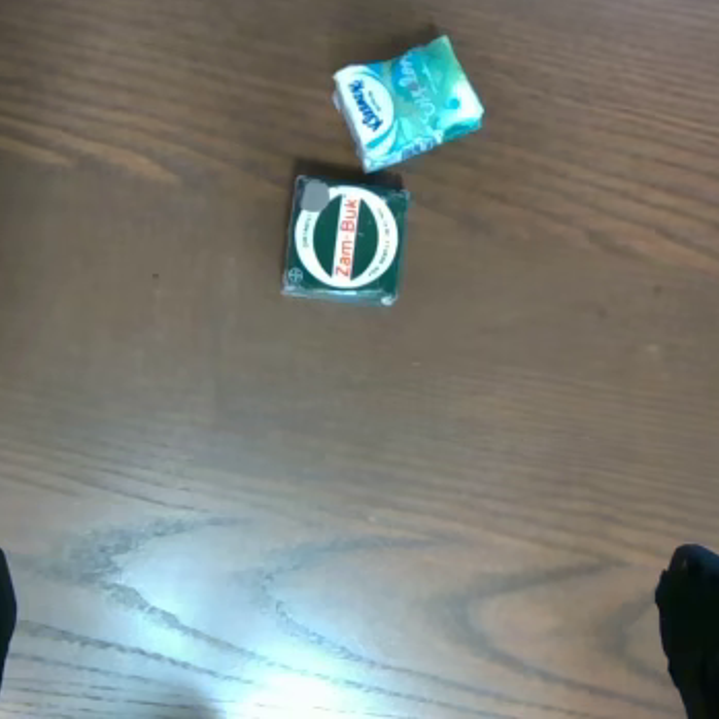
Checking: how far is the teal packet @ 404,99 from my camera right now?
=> 359 millimetres
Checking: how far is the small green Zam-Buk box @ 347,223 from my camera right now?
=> 363 millimetres
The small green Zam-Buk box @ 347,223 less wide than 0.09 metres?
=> yes
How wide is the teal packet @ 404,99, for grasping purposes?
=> 69 millimetres
